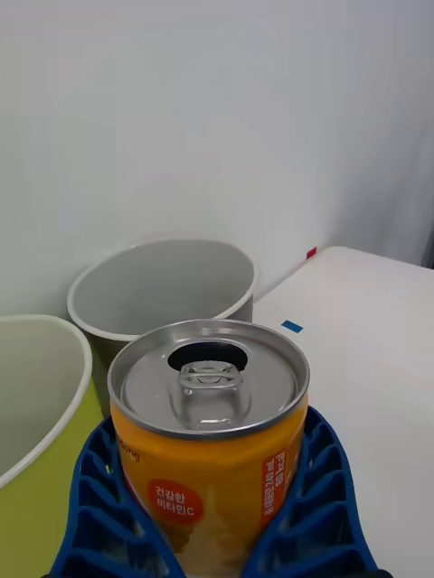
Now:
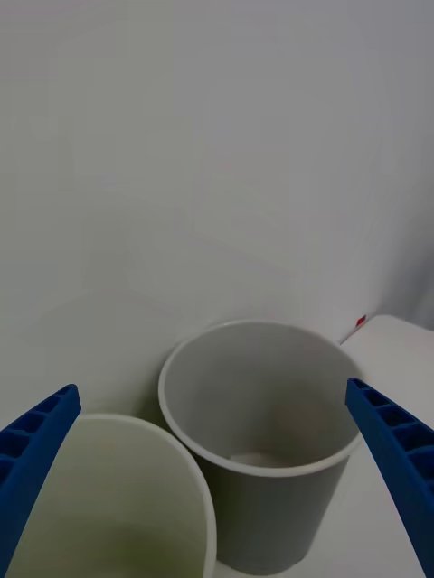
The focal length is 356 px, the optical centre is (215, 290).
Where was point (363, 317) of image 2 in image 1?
[314, 249]
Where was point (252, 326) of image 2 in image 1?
[167, 246]
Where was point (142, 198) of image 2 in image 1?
[18, 118]
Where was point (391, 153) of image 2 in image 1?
[306, 75]
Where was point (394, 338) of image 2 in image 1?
[342, 265]
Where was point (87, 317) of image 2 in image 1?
out of view
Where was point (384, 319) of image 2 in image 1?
[335, 250]
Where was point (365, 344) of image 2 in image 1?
[314, 273]
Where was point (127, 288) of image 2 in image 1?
[23, 207]
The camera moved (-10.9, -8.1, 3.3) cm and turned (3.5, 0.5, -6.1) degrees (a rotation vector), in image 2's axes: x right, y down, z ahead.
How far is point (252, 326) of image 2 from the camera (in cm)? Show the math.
In image 1: (167, 246)
Lens distortion: small
Corrected for the turn = (167, 246) rotated by (-3.5, -0.5, 6.1) degrees = (168, 263)
Shift in x = 168 - 252 = -84 px
Pixels from centre = 168 - 215 = -47 px
Depth = (focal length * move right - pixels from centre * move ahead) / shift = (356 * (-10.9) - (-47) * 3.3) / (-84) = (-3880.4 - (-155.1)) / (-84) = -3725.3 / (-84) = 44.3 cm
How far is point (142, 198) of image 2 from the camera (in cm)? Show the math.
In image 1: (18, 118)
Lens distortion: small
Corrected for the turn = (18, 118) rotated by (-3.5, -0.5, 6.1) degrees = (37, 124)
Shift in x = 37 - 142 = -105 px
Pixels from centre = 37 - 215 = -178 px
Depth = (focal length * move right - pixels from centre * move ahead) / shift = (356 * (-10.9) - (-178) * 3.3) / (-105) = (-3880.4 - (-587.4)) / (-105) = -3293 / (-105) = 31.4 cm
